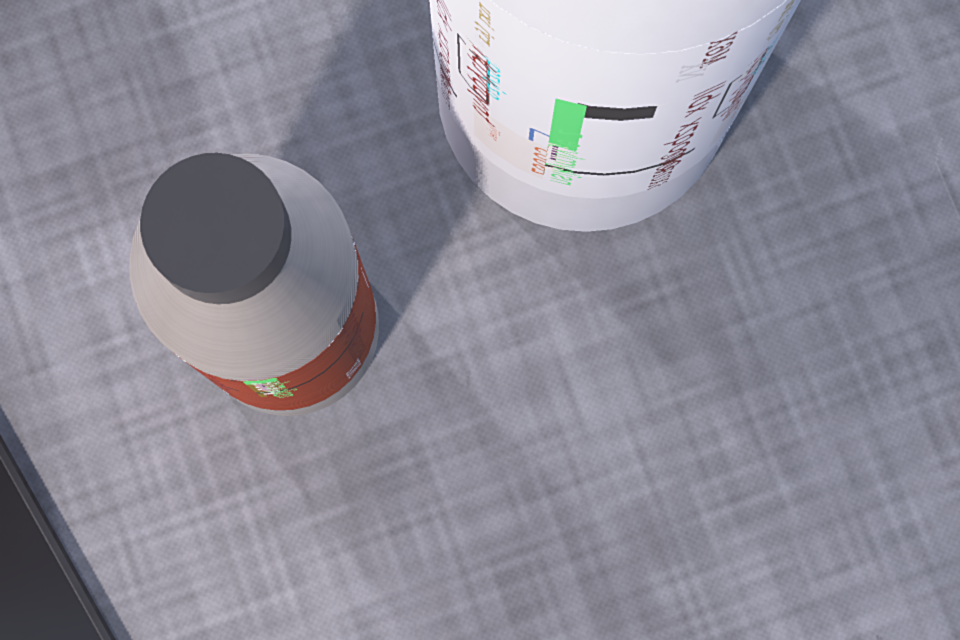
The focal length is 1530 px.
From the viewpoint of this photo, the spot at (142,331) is 0.449 m away.
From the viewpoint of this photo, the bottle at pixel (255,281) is 0.319 m away.
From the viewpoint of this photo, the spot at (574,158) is 0.378 m away.
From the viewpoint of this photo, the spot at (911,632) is 0.434 m away.
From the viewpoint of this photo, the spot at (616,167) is 0.384 m away.
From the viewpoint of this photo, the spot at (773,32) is 0.326 m away.
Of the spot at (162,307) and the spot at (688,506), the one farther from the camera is the spot at (688,506).
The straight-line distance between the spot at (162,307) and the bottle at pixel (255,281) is 0.036 m.
